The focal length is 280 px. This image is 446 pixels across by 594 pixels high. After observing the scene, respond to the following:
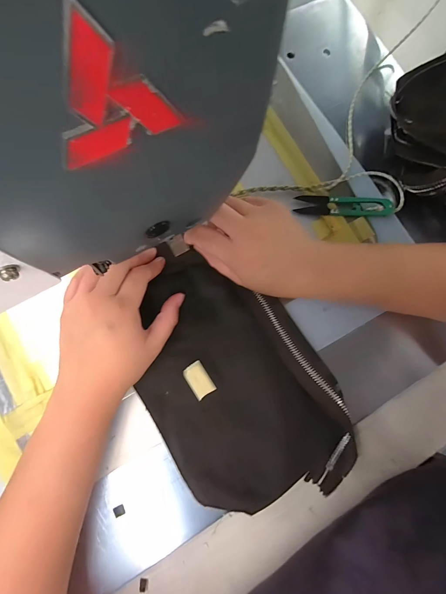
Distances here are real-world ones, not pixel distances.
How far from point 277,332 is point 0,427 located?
0.852ft

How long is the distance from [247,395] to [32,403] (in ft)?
0.624

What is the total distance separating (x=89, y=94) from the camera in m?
0.066

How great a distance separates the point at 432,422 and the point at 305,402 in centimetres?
14.5

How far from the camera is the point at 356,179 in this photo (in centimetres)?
31.6

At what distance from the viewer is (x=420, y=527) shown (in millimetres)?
194

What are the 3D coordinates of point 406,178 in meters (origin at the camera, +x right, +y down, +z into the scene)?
(0.202, -0.130, 0.306)

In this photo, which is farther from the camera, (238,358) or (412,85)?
(412,85)

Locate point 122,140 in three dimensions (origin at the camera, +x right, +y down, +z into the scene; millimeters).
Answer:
(-29, -46, 81)

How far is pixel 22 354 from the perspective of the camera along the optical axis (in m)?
0.257

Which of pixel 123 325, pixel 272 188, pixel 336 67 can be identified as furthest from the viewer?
pixel 336 67

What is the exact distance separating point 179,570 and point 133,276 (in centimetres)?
25.7

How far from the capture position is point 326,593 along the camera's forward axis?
18.4 centimetres

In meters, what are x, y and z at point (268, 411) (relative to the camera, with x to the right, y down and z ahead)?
(0.041, 0.102, 0.245)

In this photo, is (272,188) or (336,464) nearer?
(336,464)

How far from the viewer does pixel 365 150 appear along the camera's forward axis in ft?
1.177

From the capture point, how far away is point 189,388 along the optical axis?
0.258 m

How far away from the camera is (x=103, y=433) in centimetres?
22.1

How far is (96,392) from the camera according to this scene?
21.4 cm

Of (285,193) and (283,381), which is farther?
(285,193)

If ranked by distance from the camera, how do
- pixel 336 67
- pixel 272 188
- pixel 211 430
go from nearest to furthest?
pixel 211 430, pixel 272 188, pixel 336 67

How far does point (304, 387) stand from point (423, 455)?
147mm

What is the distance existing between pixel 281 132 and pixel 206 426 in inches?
12.73
